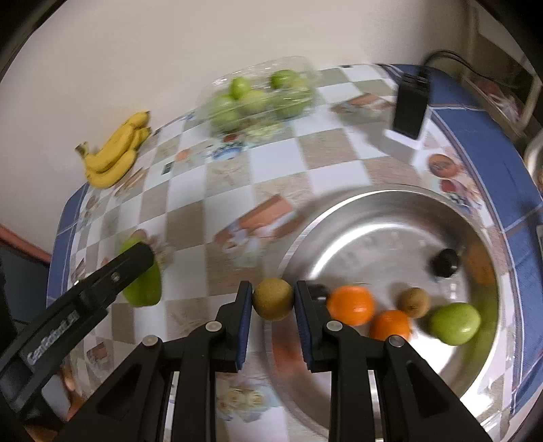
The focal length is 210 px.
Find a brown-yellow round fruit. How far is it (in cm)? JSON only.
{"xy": [272, 295], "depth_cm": 11.1}
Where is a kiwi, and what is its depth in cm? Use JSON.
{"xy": [413, 301], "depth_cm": 13.1}
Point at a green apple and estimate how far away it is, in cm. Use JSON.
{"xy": [146, 290], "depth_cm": 12.5}
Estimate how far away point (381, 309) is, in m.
0.157
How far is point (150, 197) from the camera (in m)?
0.291
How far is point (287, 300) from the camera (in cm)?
11.3
